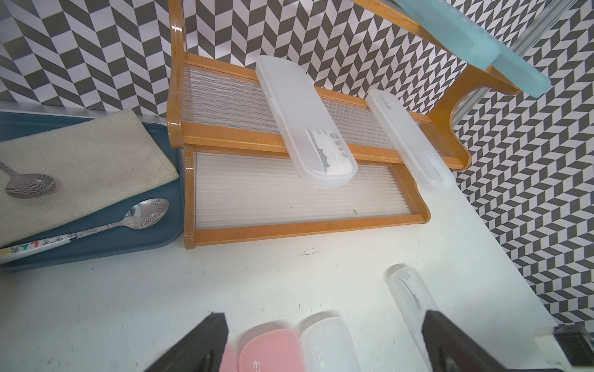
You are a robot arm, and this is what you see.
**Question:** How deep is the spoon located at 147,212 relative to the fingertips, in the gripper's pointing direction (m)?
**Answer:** around 0.179 m

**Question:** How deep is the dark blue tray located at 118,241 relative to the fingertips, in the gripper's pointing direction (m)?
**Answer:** around 0.151 m

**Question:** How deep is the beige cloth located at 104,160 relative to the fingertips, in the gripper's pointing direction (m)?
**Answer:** around 0.224 m

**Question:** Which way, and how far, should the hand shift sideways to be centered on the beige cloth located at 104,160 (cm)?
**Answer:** 29.8 cm left

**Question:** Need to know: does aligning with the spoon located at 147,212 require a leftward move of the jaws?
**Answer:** yes

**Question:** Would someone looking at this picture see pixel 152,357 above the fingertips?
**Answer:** no

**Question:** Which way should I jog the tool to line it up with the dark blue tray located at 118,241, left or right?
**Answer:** left

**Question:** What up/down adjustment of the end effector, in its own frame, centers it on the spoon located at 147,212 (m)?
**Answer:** 0.055 m down

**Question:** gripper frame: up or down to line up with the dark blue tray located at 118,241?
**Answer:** down

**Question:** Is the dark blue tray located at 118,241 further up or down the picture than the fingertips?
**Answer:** up

